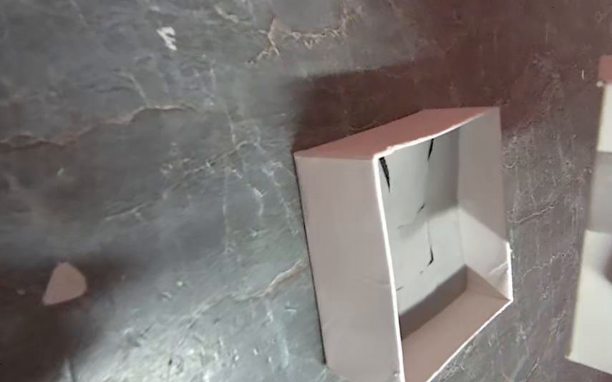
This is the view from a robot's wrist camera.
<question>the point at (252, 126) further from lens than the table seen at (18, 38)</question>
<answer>Yep.</answer>
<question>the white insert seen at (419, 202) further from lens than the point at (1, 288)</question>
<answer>Yep.</answer>
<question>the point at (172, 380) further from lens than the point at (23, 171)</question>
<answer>Yep.</answer>
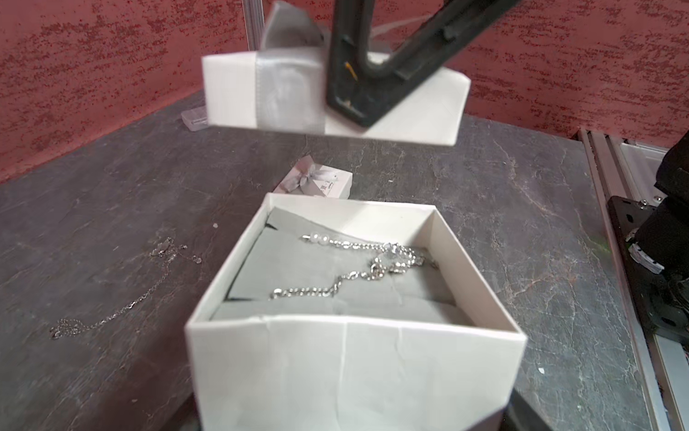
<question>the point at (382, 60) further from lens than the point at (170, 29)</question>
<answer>Nope.</answer>
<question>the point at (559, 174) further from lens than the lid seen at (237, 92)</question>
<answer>Yep.</answer>
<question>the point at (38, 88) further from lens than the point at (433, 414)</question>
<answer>Yep.</answer>
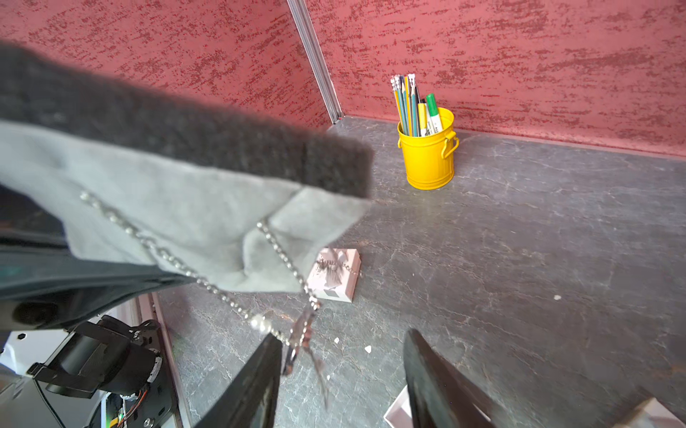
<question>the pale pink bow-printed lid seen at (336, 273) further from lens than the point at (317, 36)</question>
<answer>Nope.</answer>
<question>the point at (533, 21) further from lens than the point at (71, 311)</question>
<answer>Yep.</answer>
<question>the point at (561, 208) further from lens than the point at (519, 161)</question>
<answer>Nope.</answer>
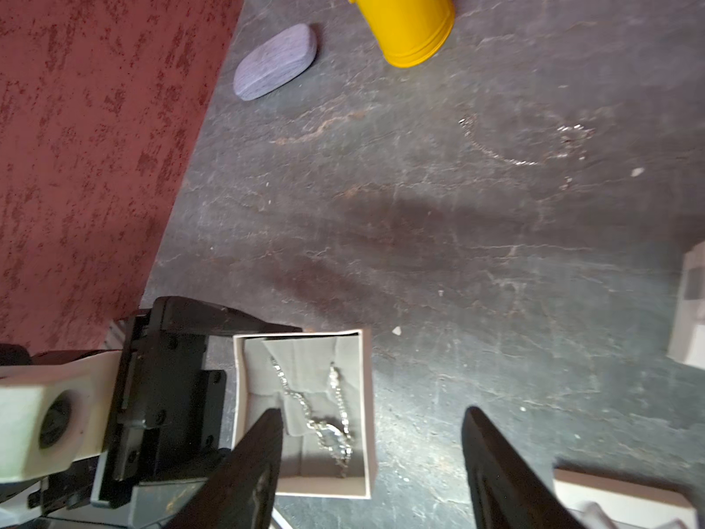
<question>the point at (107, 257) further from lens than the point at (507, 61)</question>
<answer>Yep.</answer>
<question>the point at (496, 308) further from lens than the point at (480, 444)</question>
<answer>Yep.</answer>
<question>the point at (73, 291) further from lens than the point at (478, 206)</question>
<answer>Yep.</answer>
